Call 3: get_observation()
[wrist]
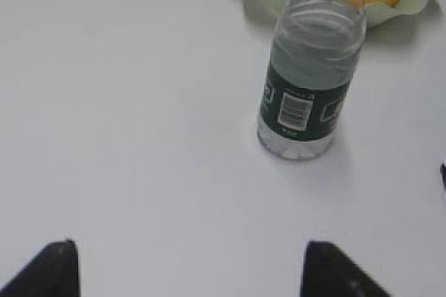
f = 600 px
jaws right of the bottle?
No.
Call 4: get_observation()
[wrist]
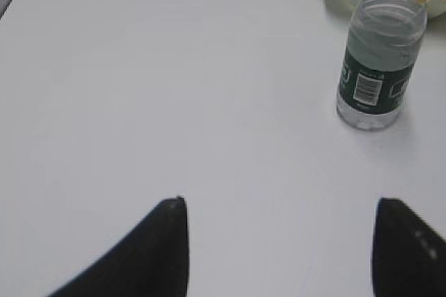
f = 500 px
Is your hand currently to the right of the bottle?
No.
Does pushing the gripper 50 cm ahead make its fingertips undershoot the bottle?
No.
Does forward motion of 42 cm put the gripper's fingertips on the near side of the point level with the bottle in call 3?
No.
